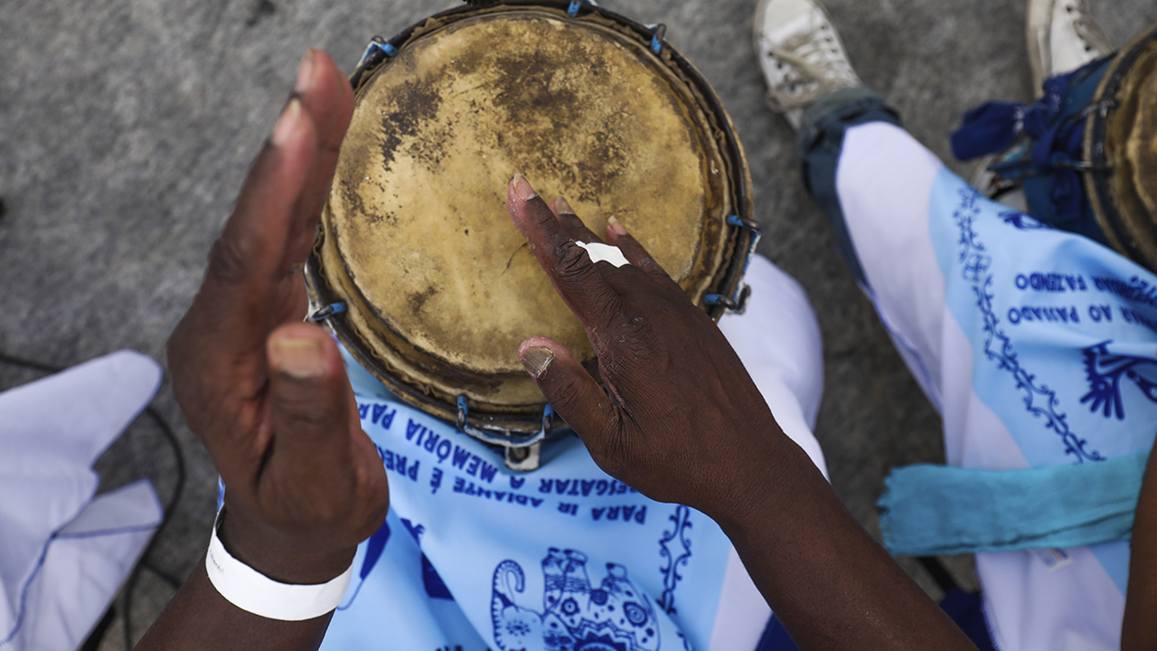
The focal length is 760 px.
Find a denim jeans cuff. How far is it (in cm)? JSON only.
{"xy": [839, 112], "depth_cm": 88.1}
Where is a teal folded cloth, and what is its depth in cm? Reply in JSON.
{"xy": [1009, 507], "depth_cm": 63.8}
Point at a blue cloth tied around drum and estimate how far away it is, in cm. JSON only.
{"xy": [1041, 147], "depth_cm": 73.7}
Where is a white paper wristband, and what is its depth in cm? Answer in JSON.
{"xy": [268, 589], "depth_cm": 41.5}
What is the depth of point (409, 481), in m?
0.62
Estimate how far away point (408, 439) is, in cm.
62.4
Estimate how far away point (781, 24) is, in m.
0.97
